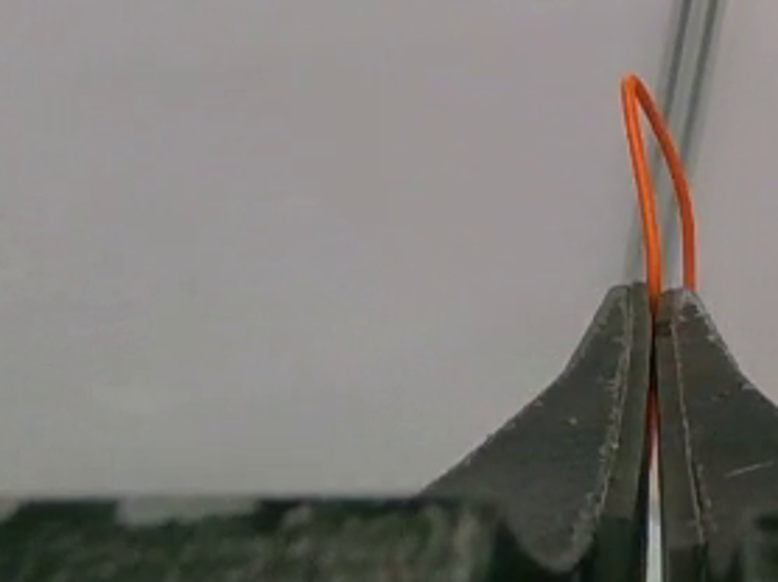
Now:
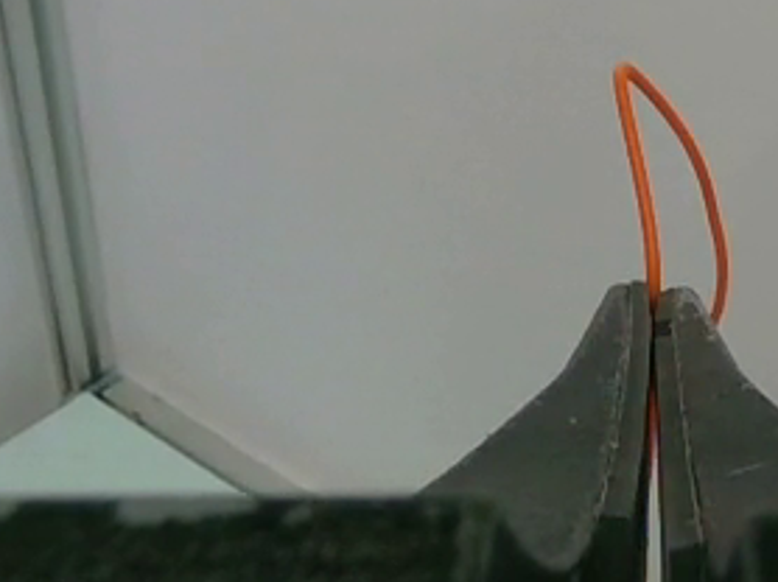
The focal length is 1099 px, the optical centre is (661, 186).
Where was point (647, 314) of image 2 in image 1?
on the gripper
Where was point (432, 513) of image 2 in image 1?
on the gripper
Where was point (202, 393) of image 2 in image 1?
hidden
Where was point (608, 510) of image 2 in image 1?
on the gripper
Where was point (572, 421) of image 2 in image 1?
on the gripper
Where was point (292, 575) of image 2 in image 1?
on the gripper
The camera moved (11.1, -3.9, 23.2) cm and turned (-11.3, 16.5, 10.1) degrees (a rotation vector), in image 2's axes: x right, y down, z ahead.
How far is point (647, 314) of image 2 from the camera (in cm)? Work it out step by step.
Same point in image 1: it moves with the camera, so can't triangulate
Depth by eye ≈ 12.9 cm
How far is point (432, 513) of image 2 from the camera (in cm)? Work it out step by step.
Same point in image 1: it moves with the camera, so can't triangulate
Depth by eye ≈ 3.5 cm
